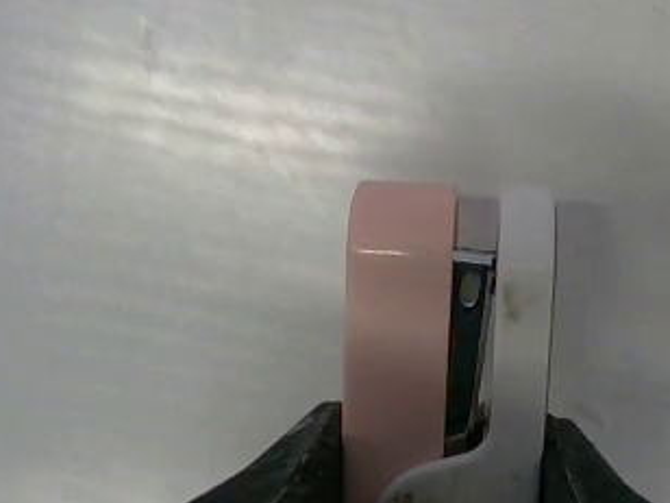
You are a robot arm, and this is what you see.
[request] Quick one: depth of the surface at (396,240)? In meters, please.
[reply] 0.13 m
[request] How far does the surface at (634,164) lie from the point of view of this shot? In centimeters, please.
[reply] 16 cm
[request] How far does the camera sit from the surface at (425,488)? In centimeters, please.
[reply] 12 cm
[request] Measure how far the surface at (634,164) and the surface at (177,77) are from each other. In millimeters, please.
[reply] 86 mm
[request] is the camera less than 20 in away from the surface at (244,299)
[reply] yep
